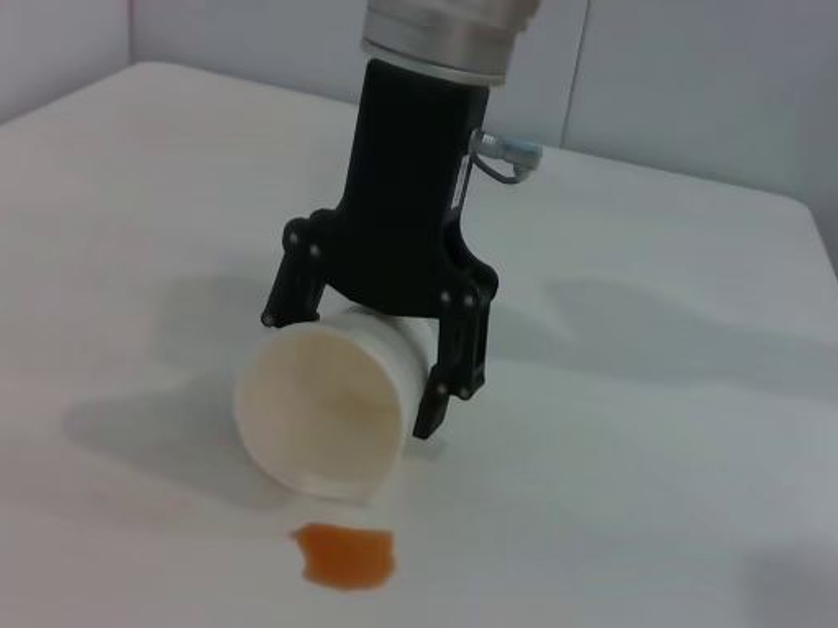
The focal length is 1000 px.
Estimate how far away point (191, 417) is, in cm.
43.4
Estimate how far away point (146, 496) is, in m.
0.385
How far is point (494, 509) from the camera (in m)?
0.415
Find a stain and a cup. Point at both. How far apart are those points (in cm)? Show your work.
Stain: at (346, 556), depth: about 37.4 cm
Cup: at (323, 407), depth: about 39.8 cm
Gap across the image: about 5.7 cm
Depth gap = 39.8 - 37.4 = 2.4 cm
Straight-line distance = sqrt(gap across the image^2 + depth gap^2) = sqrt(5.7^2 + 2.4^2) = 6.2 cm
